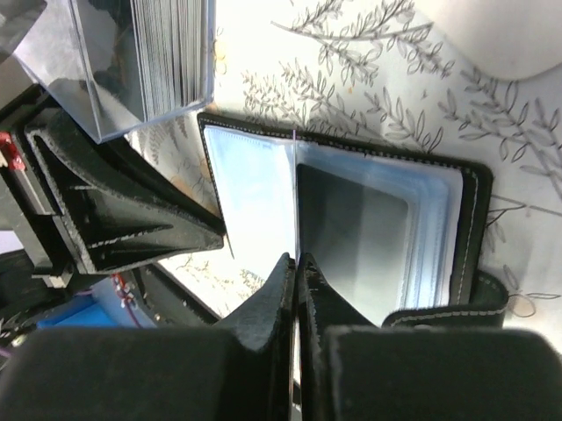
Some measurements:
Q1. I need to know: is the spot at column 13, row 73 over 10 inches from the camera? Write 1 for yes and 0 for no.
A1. 0

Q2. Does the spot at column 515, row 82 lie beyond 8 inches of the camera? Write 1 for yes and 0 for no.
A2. 0

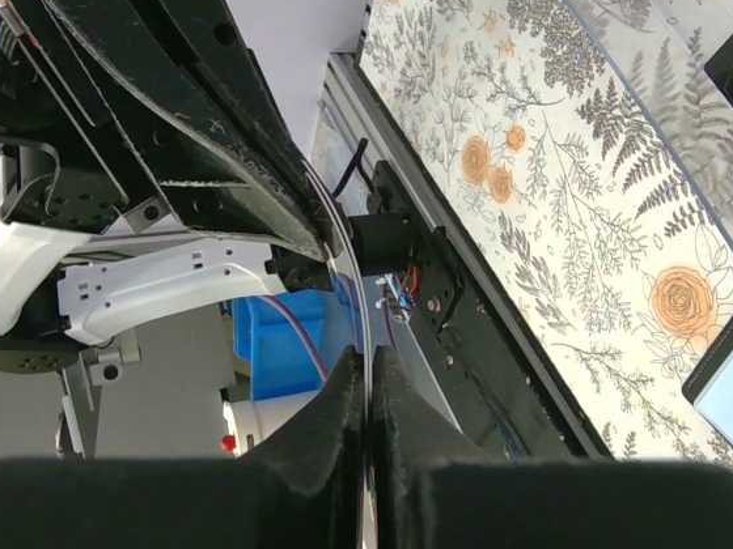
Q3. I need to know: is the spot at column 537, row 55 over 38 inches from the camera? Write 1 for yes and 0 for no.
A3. 0

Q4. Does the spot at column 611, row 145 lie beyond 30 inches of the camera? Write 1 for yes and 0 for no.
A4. 0

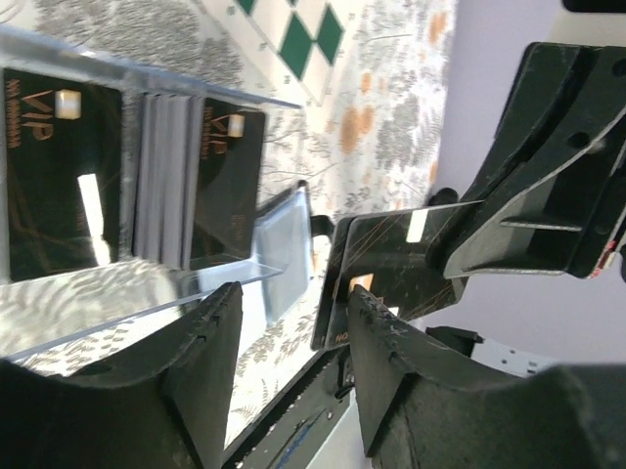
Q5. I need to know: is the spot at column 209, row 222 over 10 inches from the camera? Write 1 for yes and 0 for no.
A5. 0

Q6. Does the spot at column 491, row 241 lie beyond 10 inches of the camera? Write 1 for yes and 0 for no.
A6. 0

